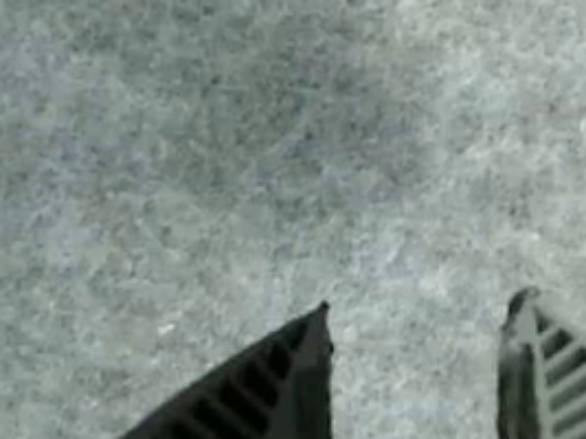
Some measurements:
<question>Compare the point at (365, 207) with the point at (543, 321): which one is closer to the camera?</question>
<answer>the point at (543, 321)</answer>
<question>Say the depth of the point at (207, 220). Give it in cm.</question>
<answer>17.3cm</answer>
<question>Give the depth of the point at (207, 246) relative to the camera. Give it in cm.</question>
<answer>17.3cm</answer>
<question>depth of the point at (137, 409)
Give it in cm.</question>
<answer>17.5cm</answer>
